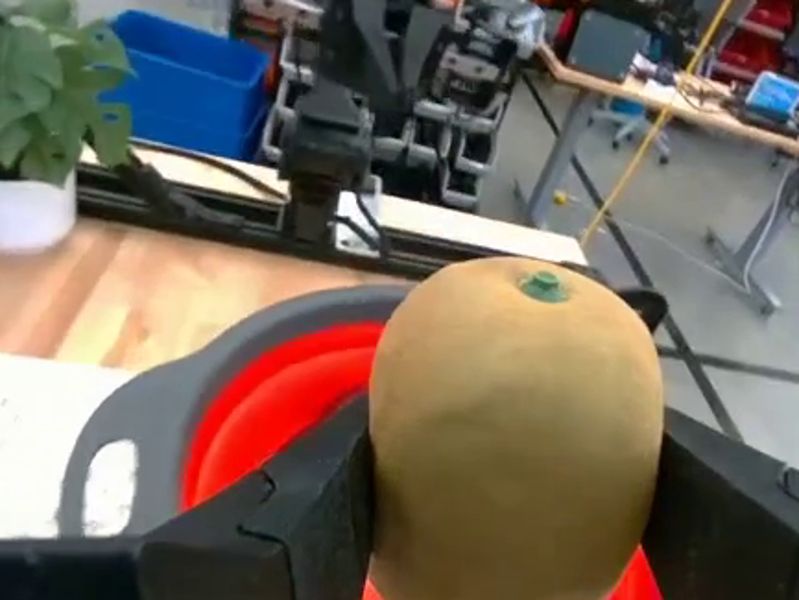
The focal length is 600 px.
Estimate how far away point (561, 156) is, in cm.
258.0
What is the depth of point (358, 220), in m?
0.67
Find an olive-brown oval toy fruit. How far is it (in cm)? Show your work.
Pixel: (519, 405)
Edge pixels: (375, 451), (657, 451)
Size in the image = 657 - 375 = 282 px
Real size: about 4.0 cm
Depth = focal length * real size / size in the image = 600 * 4.0 / 282 = 8.5 cm
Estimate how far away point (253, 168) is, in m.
0.76
